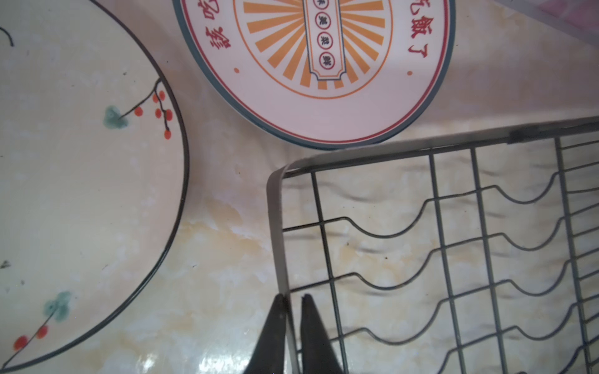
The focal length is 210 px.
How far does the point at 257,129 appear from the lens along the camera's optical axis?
154 millimetres

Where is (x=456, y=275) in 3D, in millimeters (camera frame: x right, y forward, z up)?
(139, 175, -69)

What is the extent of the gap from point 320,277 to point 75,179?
0.171m

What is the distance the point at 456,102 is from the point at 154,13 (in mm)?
247

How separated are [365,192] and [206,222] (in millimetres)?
121

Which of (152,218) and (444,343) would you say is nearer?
(152,218)

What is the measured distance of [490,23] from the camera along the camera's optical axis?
0.197 metres

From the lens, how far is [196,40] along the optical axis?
0.417 ft

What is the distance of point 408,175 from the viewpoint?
0.568ft

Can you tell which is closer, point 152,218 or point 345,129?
point 152,218

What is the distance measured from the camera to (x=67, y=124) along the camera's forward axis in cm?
12.5

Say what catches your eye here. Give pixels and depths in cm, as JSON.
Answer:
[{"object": "sprig plate", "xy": [80, 194], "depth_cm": 12.9}, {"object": "sunburst plate", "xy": [324, 65], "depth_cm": 16.3}]

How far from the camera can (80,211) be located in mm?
130

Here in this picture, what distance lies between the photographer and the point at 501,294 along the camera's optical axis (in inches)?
7.15

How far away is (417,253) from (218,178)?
0.165 metres

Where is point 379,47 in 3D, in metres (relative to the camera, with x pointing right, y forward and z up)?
(0.071, 0.168, 0.105)

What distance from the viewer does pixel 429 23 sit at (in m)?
0.164

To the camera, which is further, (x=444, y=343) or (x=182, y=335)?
(x=444, y=343)
